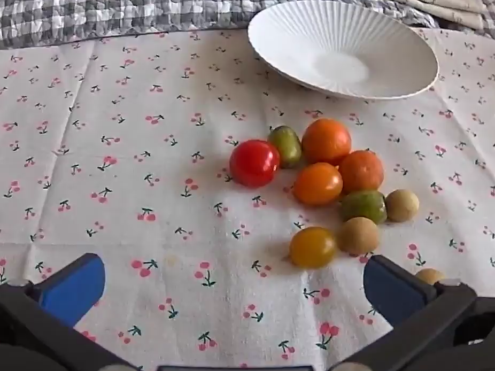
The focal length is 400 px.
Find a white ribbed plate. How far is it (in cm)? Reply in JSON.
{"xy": [345, 49], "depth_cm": 46.2}
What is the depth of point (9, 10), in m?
0.454
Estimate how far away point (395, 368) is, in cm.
6.0
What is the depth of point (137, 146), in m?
0.350
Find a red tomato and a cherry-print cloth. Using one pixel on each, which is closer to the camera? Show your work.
Red tomato: pixel (255, 160), depth ≈ 30.5 cm
Cherry-print cloth: pixel (56, 153), depth ≈ 34.0 cm
Depths: 30.5 < 34.0
Answer: red tomato
